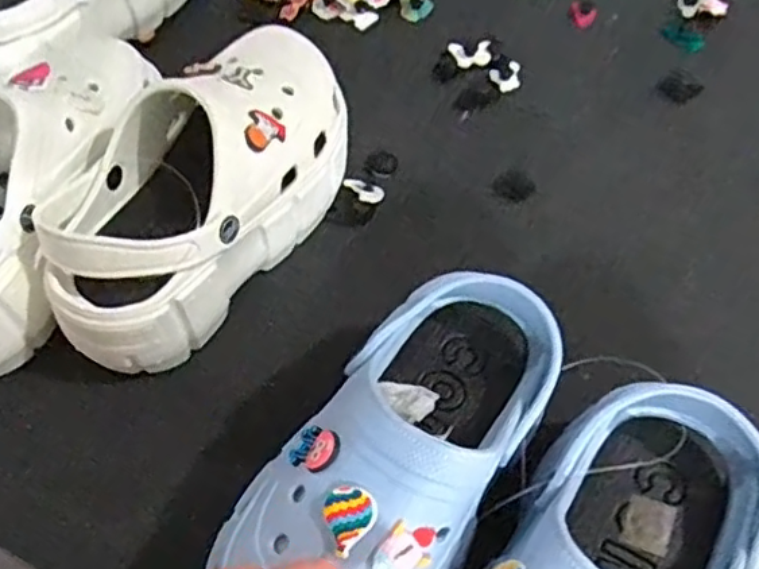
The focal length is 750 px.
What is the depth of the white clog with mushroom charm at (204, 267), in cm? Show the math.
Opposite edges: (325, 58), (61, 332)
Real size ≈ 23.3 cm
Size in the image = sqrt((325 - 61)^2 + (332 - 58)^2) = 380 px
Distance from the camera = focal length * real size / size in the image = 750 * 23.3 / 380 = 46.0 cm
